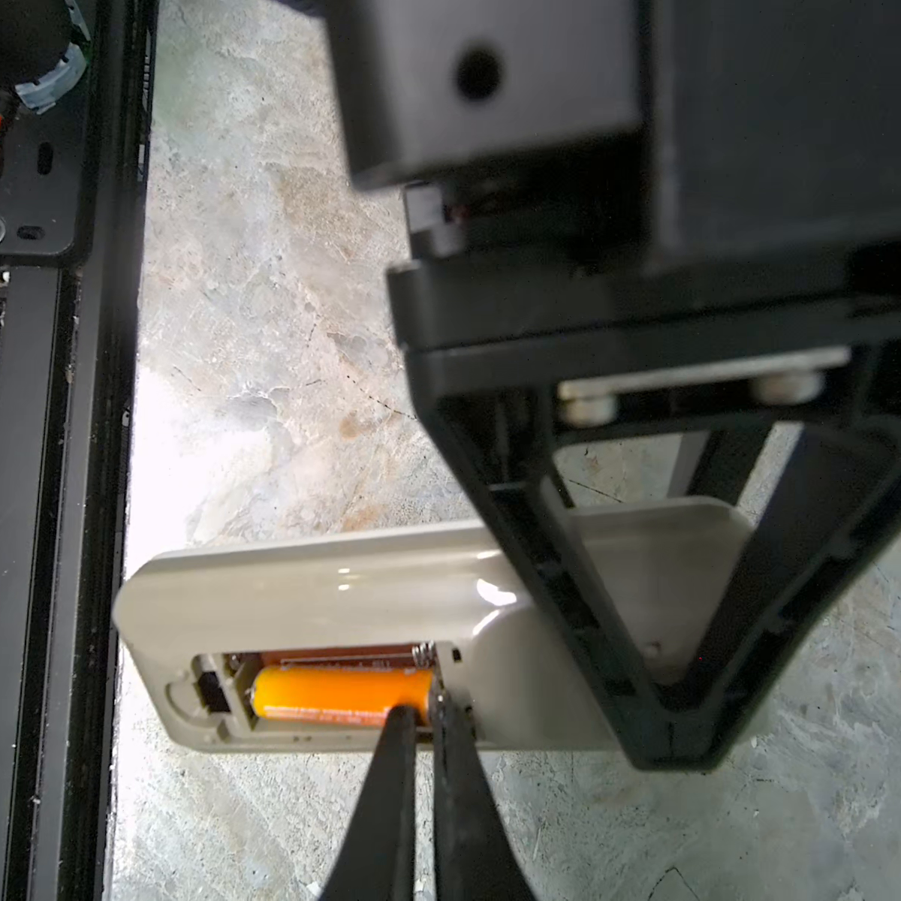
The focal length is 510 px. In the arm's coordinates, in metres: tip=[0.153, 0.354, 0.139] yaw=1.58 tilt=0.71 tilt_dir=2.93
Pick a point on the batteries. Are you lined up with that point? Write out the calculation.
Batteries: at (333, 695)
Going straight down, the gripper lands at: (413, 732)
Gap right in the image ≈ -0.014 m
Gap up in the image ≈ 0.004 m
Image right, in the arm's axes = (cos(yaw), sin(yaw)) = (cos(1.58), sin(1.58)) = (-0.009, 1.000)
Image up, in the arm's axes = (-sin(yaw), cos(yaw)) = (-1.000, -0.009)
Move = gap right × image right + gap up × image up = -0.014 × (-0.009, 1.000) + 0.004 × (-1.000, -0.009) = (-0.004, -0.014) m
Goal = tip + move = (0.153, 0.354) + (-0.004, -0.014) = (0.149, 0.340) m
Distance to move = √((-0.004)² + (-0.014)²) = 0.015 m
Lined up (within 0.02 m)? 0.015 < 0.02, so yes
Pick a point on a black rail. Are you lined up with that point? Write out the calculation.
Black rail: at (22, 546)
Going straight down, the gripper lands at: (413, 732)
Gap right in the image ≈ -0.138 m
Gap up in the image ≈ 0.036 m
Image right, in the arm's axes = (cos(yaw), sin(yaw)) = (cos(1.58), sin(1.58)) = (-0.009, 1.000)
Image up, in the arm's axes = (-sin(yaw), cos(yaw)) = (-1.000, -0.009)
Move = gap right × image right + gap up × image up = -0.138 × (-0.009, 1.000) + 0.036 × (-1.000, -0.009) = (-0.035, -0.138) m
Goal = tip + move = (0.153, 0.354) + (-0.035, -0.138) = (0.118, 0.216) m
Distance to move = √((-0.035)² + (-0.138)²) = 0.142 m
Lined up (within 0.02 m)? 0.142 ≥ 0.02, so no
